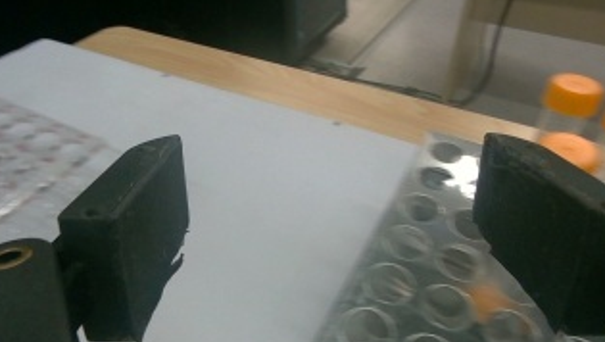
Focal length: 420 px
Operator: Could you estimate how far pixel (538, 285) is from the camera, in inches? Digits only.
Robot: 3.3
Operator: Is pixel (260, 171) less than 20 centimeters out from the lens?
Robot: no
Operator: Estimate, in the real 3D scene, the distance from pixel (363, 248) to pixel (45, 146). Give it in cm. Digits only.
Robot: 20.6
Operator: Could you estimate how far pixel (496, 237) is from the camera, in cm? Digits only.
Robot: 9.8
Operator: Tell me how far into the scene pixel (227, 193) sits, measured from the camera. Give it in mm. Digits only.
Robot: 313
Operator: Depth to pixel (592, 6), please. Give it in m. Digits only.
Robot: 1.175
